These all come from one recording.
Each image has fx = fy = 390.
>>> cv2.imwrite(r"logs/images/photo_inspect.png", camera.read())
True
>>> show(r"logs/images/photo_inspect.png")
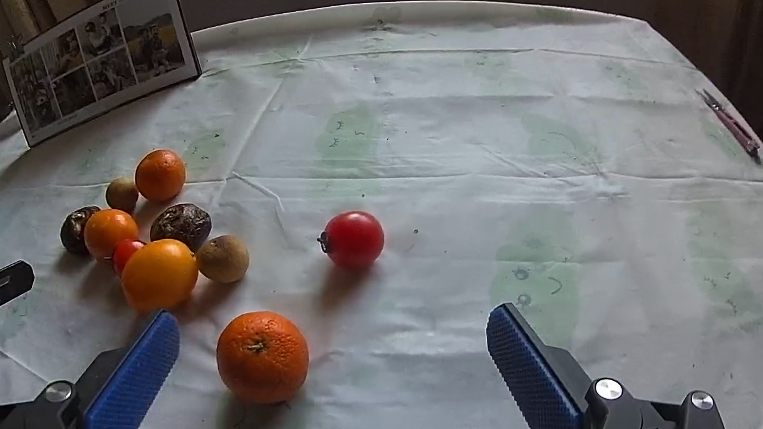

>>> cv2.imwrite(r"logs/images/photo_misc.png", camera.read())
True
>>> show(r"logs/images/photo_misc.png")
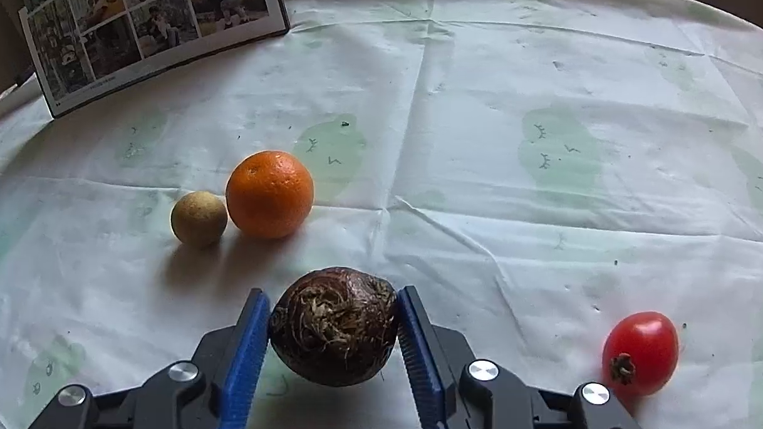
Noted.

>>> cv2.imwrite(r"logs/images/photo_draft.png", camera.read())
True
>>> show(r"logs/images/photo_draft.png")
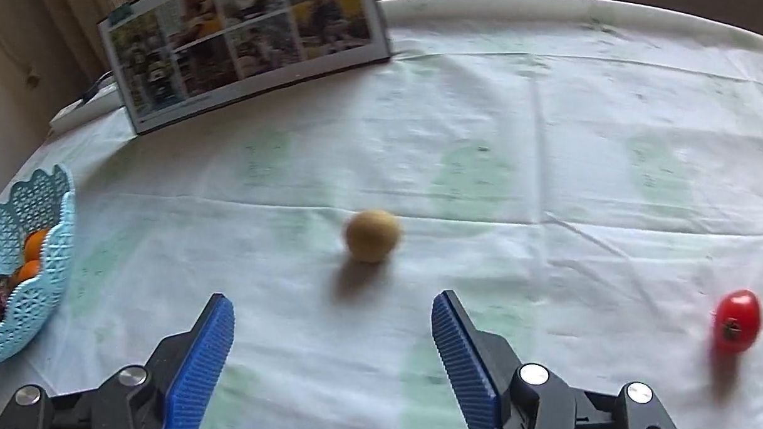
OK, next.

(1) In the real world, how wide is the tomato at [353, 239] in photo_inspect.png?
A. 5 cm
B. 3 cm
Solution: B
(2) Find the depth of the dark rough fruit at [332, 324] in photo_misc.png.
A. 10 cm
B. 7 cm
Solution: A
